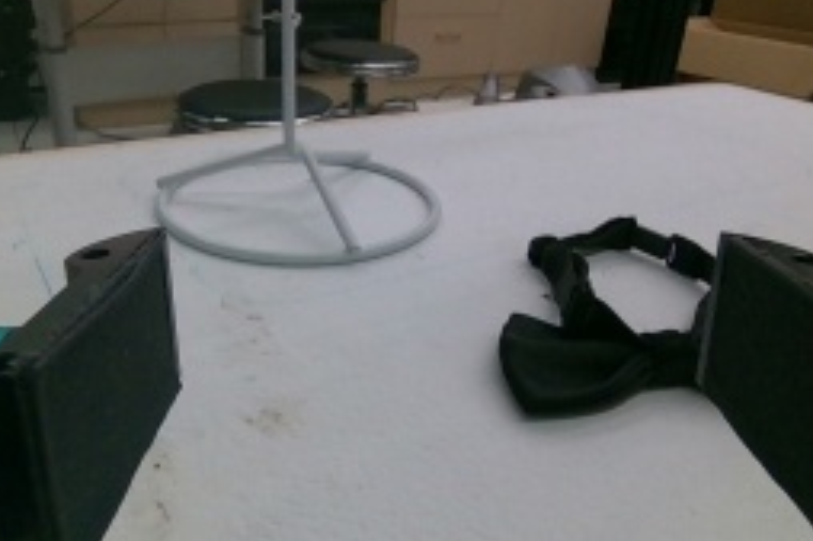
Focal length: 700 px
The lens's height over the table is thirteen centimetres.
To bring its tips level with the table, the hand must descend eight centimetres.
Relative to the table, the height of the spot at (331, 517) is zero centimetres.
